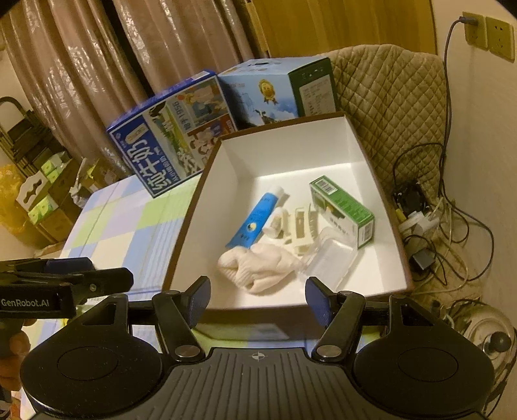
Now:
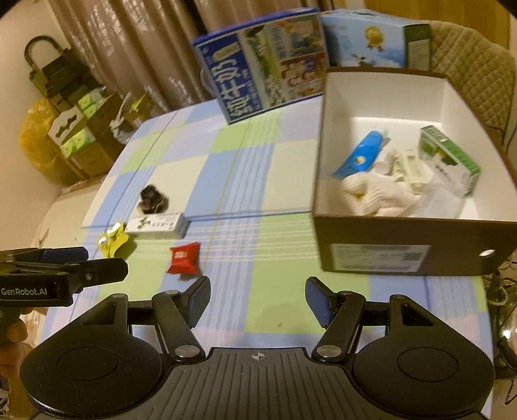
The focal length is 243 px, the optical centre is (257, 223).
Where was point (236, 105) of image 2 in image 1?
[155, 180]
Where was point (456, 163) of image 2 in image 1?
[344, 216]
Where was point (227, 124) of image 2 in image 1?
[152, 198]
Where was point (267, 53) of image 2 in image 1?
[172, 127]
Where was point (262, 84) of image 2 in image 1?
[174, 158]
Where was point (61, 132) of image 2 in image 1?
[29, 197]
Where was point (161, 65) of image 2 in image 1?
hidden
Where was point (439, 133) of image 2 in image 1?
[329, 184]
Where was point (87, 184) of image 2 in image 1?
[56, 248]
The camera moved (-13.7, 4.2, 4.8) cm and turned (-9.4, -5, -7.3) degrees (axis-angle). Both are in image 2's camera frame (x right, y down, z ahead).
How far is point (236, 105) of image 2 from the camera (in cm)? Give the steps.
In image 1: (155, 180)
Lens distortion: too large to triangulate
Depth by eye: about 51.4 cm
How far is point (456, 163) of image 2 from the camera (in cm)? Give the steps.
In image 1: (344, 216)
Lens distortion: too large to triangulate
Depth by eye: about 25.3 cm
